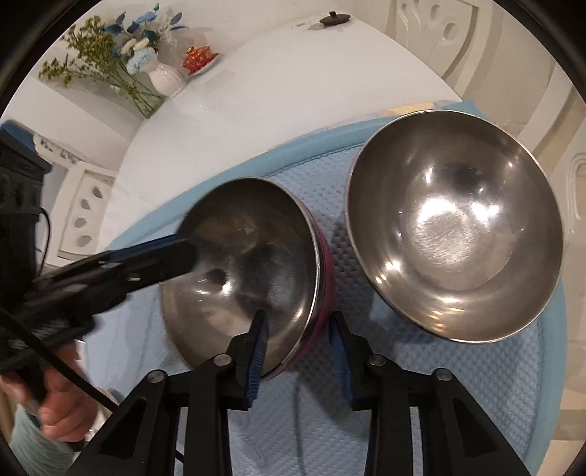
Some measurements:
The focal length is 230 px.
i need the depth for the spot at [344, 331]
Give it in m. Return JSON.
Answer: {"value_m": 0.09}
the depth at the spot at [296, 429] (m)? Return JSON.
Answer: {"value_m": 0.12}
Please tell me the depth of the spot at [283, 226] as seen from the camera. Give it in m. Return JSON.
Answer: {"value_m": 0.14}
